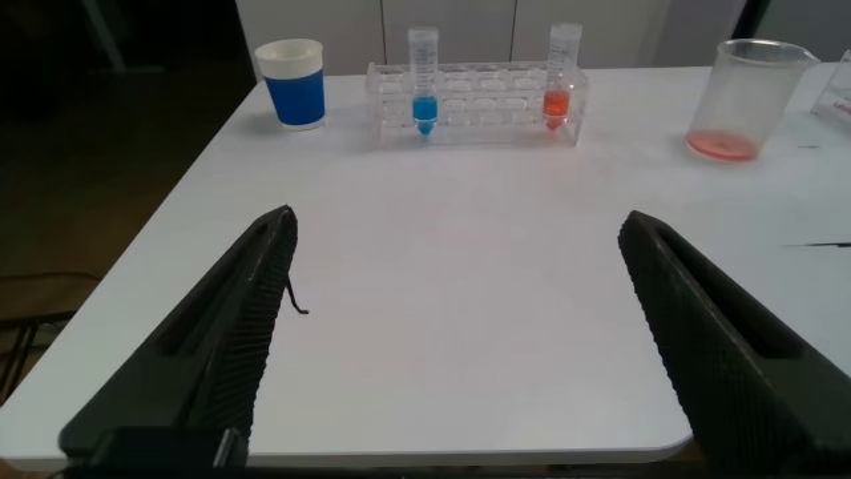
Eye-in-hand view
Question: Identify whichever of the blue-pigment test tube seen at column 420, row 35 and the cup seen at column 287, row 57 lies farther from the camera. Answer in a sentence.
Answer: Comparing the blue-pigment test tube seen at column 420, row 35 with the cup seen at column 287, row 57, the object at greater depth is the cup.

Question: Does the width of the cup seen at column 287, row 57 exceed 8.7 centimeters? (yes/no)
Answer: no

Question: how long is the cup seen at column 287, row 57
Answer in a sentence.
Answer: A ruler laid along the cup seen at column 287, row 57 would read about 10.9 centimeters.

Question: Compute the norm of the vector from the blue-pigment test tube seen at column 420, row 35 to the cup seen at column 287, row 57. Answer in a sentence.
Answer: The blue-pigment test tube seen at column 420, row 35 and the cup seen at column 287, row 57 are 18.2 centimeters apart.

